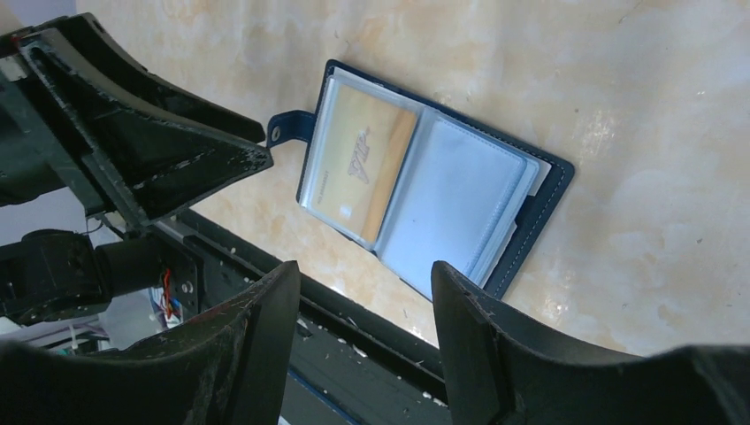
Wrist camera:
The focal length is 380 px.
**Question:** To reach the gold credit card, what x, y, z offset in inches should be added to the fingertip position? Axes are the camera's: x forward, y left, z up.
**Answer:** (2.9, -0.1, 2.9)

